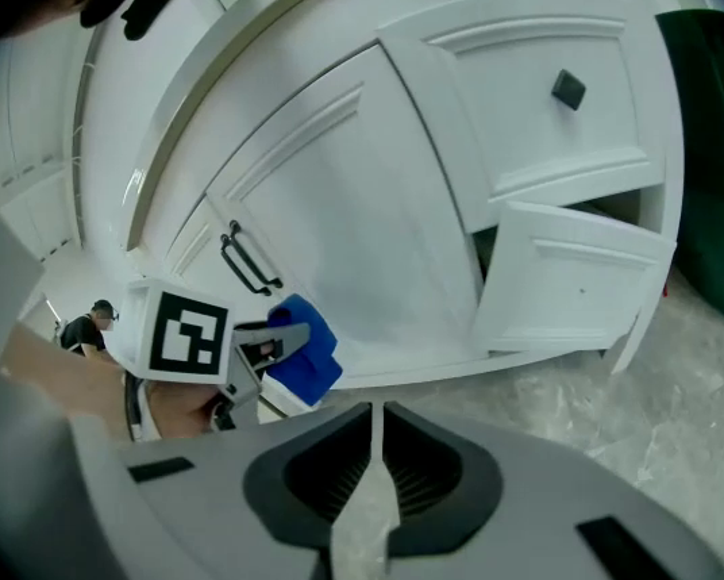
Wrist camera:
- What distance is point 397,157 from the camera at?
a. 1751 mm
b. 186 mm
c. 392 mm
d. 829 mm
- b
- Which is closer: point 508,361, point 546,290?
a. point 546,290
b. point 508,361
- a
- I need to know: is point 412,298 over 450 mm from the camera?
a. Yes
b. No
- b
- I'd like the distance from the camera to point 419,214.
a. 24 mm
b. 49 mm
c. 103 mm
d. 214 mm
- d
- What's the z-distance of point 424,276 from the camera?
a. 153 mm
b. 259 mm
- b
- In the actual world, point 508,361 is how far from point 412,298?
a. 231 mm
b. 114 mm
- a
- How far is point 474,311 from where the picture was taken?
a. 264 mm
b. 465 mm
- a
